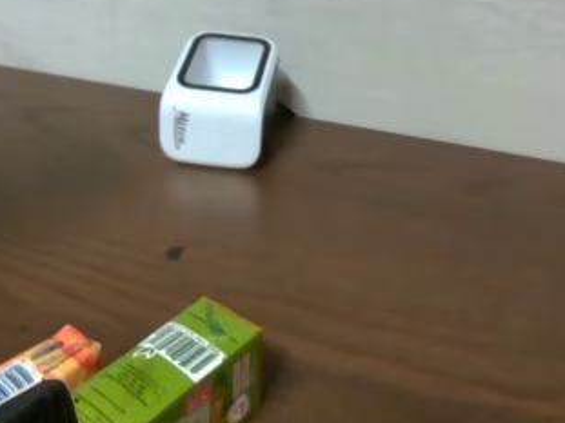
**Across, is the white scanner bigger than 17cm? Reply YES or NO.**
NO

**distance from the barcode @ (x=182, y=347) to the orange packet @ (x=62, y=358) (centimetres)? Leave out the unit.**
5

